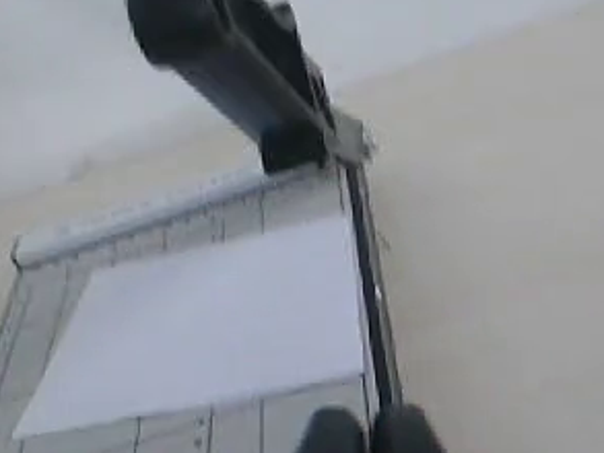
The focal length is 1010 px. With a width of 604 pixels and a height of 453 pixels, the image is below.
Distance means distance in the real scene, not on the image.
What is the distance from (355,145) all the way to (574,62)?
158 mm

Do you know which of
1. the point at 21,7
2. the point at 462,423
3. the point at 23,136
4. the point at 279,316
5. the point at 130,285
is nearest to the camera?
the point at 462,423

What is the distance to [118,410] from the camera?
404mm

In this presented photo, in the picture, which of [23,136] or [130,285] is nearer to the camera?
[130,285]

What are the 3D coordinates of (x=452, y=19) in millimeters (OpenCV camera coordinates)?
(92, -126, 611)

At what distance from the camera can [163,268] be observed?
1.561ft

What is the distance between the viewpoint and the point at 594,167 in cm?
48.1

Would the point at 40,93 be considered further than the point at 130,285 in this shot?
Yes

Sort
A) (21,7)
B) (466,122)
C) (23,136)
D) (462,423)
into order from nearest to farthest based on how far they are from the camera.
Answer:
(462,423) < (466,122) < (21,7) < (23,136)

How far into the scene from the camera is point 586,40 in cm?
58.4

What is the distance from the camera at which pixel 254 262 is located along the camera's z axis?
453mm

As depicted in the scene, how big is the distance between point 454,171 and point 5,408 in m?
0.24

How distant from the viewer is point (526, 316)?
41.8 centimetres

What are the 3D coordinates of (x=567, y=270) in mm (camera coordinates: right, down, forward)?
(114, 19, 430)

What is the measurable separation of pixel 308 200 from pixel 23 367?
14.5 cm

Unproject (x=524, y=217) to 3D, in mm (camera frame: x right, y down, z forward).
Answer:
(104, -4, 470)

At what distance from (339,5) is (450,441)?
1.029ft

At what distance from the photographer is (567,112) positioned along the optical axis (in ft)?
1.73

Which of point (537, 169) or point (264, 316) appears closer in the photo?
point (264, 316)

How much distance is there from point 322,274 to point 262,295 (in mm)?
27

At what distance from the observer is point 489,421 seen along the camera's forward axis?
1.247 feet

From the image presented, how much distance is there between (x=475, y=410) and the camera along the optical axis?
1.268ft

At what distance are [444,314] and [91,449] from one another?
0.15 m
